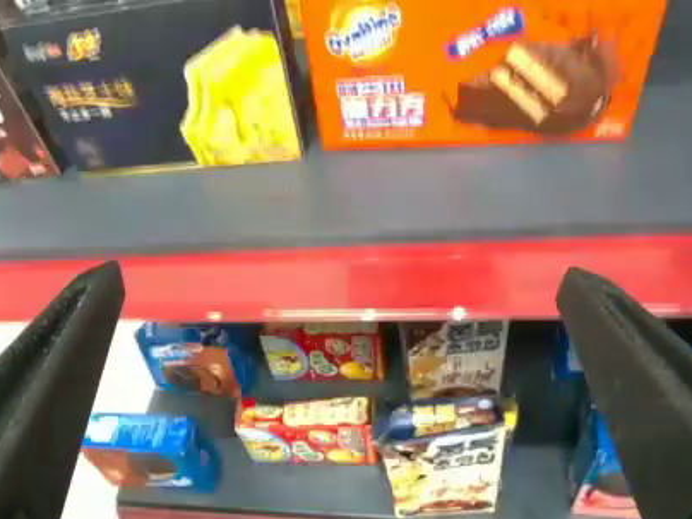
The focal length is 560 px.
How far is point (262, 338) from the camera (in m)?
0.680
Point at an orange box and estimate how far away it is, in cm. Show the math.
Location: (477, 69)
Edges: (310, 75), (646, 75)
Apparent size = 646 - 310 = 336 px
Physical size ≈ 17.2 cm
Distance = focal length * physical size / apparent size = 560 * 17.2 / 336 = 28.7 cm
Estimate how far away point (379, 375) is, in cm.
69.1
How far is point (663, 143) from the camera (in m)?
0.303
